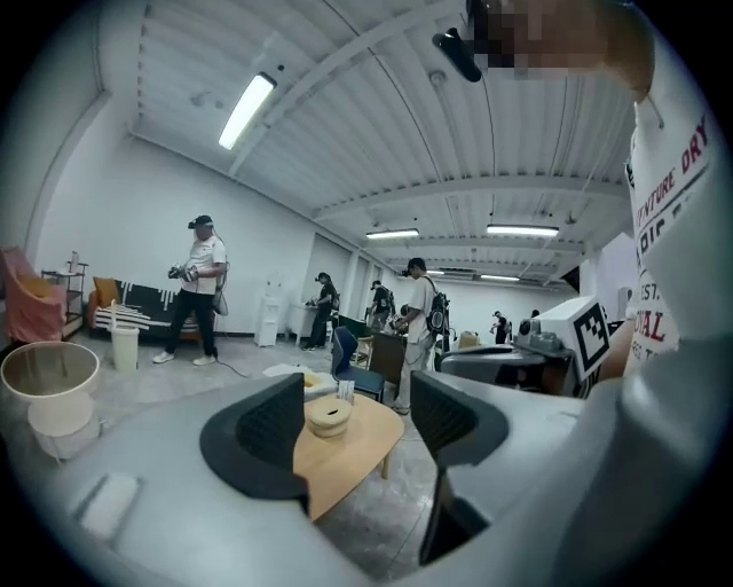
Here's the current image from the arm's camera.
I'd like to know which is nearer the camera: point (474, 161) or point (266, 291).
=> Point (474, 161)
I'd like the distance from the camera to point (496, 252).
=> 3.87m
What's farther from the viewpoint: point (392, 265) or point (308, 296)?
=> Point (392, 265)
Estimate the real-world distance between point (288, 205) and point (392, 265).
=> 3.48m
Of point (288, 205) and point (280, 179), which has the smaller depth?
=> Point (280, 179)
